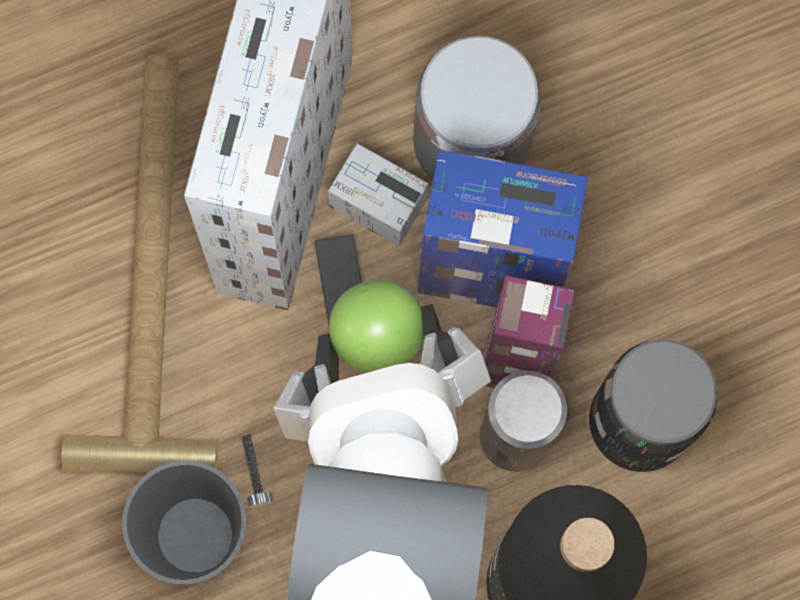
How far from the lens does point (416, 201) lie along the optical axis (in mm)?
1585

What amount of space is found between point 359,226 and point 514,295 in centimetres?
24.6

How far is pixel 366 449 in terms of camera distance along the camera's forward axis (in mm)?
1200

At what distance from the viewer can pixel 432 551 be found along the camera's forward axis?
3.693 ft

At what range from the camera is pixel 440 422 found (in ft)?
4.13

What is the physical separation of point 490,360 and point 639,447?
0.12 metres

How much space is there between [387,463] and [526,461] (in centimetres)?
36.4

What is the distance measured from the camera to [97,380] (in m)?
1.61

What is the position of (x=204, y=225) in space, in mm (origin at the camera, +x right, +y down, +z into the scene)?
(-125, -48, 1402)

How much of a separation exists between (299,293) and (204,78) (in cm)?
18.1

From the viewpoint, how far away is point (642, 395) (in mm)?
1468

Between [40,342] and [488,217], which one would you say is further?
[40,342]

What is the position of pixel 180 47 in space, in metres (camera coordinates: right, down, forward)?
(-0.166, -0.191, 1.659)

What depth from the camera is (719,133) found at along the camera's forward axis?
1651 mm

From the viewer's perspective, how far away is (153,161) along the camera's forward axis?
5.297 ft
